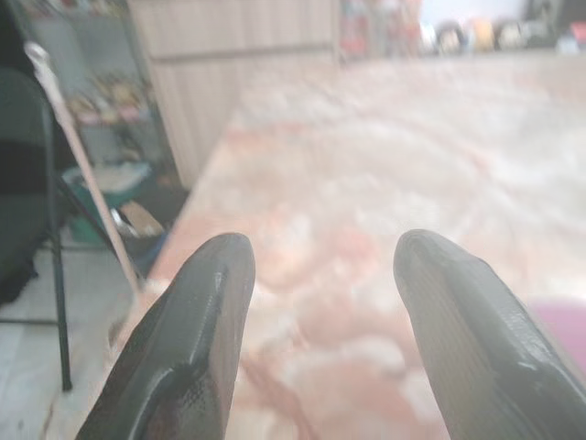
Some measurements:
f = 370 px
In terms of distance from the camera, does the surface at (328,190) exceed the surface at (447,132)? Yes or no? No
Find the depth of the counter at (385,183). 38.8 cm
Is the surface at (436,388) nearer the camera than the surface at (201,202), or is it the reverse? The surface at (436,388)
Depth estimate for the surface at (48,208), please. 97.9 cm
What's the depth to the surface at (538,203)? 34.2 cm
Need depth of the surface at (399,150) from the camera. 44.9 cm
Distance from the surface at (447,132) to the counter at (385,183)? 16.3 cm
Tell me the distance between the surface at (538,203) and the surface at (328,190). 19.7 cm
